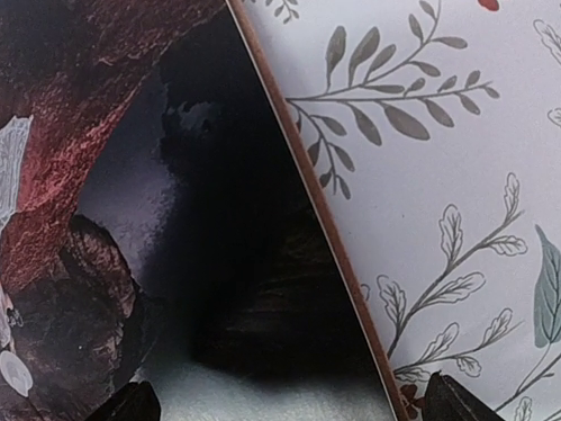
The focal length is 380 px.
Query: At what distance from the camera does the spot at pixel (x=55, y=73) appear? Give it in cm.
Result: Close to 12.0 centimeters.
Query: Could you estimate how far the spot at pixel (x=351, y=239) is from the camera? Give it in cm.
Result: Roughly 10.0 centimeters from the viewpoint.
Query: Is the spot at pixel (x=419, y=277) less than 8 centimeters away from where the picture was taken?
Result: no
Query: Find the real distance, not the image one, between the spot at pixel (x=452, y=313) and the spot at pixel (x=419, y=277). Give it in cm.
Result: About 1.4 centimeters.
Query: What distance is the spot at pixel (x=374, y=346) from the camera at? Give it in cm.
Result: 9.9 centimeters.
